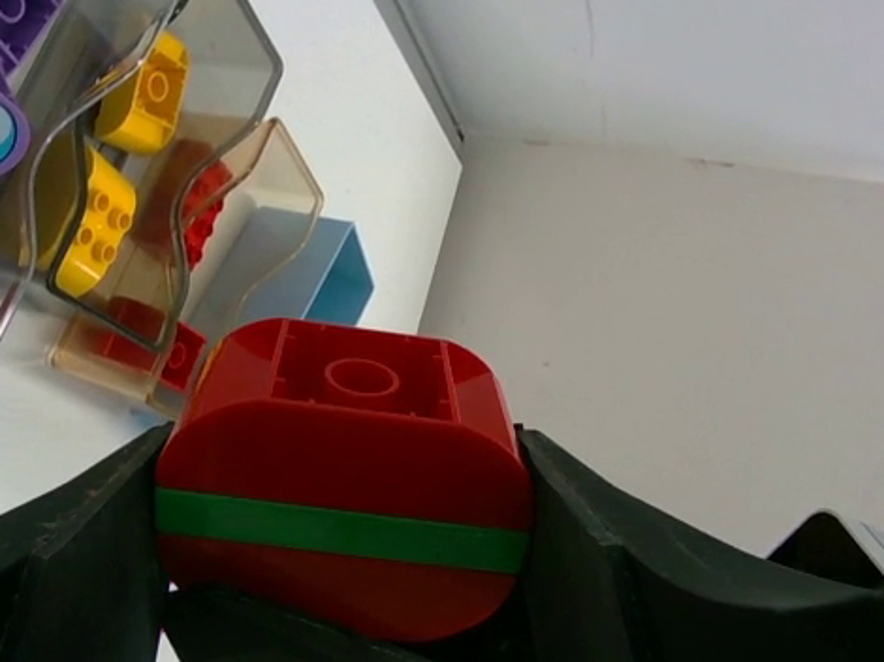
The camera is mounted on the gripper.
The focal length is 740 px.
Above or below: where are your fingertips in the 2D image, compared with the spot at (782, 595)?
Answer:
above
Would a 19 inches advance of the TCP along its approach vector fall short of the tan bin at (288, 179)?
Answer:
no
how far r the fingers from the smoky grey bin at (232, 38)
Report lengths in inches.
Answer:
10.9
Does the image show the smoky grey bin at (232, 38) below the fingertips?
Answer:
no
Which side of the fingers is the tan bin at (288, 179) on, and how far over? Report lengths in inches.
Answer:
left: 1.7
